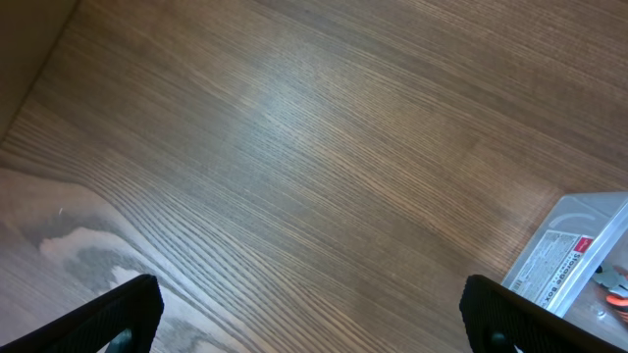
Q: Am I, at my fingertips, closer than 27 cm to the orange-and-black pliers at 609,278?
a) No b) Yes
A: a) No
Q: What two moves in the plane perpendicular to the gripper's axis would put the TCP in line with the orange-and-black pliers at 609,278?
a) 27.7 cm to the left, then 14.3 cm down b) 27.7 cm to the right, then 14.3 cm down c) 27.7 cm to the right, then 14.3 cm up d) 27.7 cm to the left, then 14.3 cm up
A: b) 27.7 cm to the right, then 14.3 cm down
